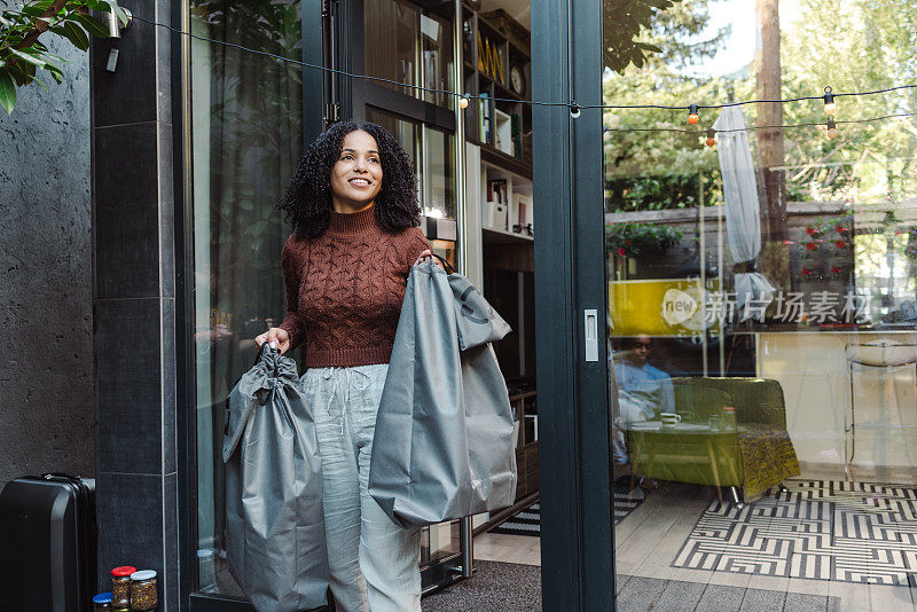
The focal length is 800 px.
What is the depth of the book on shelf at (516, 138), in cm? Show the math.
Endpoints: (516, 113), (517, 158)
Actual span ≈ 26.7 cm
Span in pixels = √((517 - 516)² + (158 - 113)²) = 45 px
Depth = focal length · actual span / span in pixels = 800 · 26.7 / 45 = 474.7 cm
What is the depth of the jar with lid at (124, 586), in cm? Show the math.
Endpoints: (123, 565), (123, 611)
Actual span ≈ 14.4 cm
Span in pixels = 611 - 565 = 46 px
Depth = focal length · actual span / span in pixels = 800 · 14.4 / 46 = 250.4 cm
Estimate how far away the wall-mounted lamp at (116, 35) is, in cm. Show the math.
Endpoints: (125, 8), (106, 70)
Actual span ≈ 21.2 cm
Span in pixels = √((125 - 106)² + (70 - 8)²) = 65 px
Depth = focal length · actual span / span in pixels = 800 · 21.2 / 65 = 260.9 cm
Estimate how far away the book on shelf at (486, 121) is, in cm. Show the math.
Endpoints: (485, 92), (487, 144)
Actual span ≈ 27.7 cm
Span in pixels = √((487 - 485)² + (144 - 92)²) = 52 px
Depth = focal length · actual span / span in pixels = 800 · 27.7 / 52 = 426.2 cm
